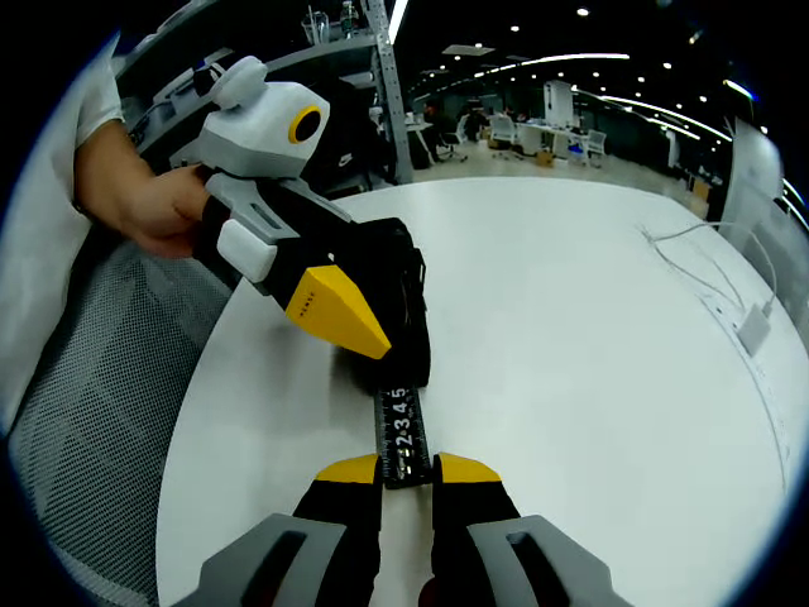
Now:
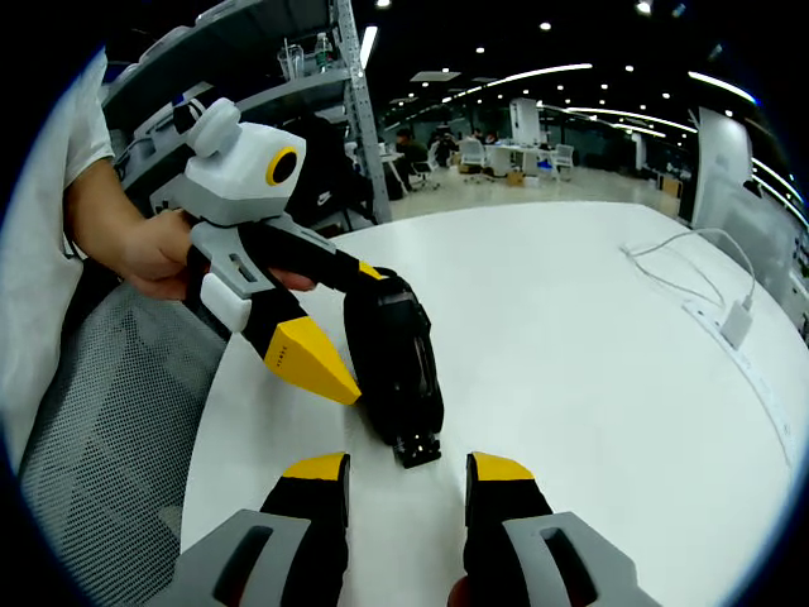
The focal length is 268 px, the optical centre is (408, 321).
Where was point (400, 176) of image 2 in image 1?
[427, 146]
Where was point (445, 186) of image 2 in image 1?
[473, 159]
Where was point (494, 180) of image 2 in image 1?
[523, 158]
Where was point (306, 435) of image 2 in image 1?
[297, 385]
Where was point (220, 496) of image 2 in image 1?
[207, 443]
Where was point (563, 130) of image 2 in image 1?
[596, 117]
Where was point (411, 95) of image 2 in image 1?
[442, 67]
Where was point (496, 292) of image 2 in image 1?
[509, 258]
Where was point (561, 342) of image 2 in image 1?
[572, 315]
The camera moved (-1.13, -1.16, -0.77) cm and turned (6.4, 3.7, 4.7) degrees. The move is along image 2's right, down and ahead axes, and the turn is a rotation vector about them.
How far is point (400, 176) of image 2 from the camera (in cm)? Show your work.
Match in image 1: (427, 146)
Lens distortion: too large to triangulate
Depth: about 381.3 cm
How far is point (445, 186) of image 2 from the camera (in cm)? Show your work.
Match in image 1: (473, 159)
Lens distortion: too large to triangulate
Depth: about 370.4 cm
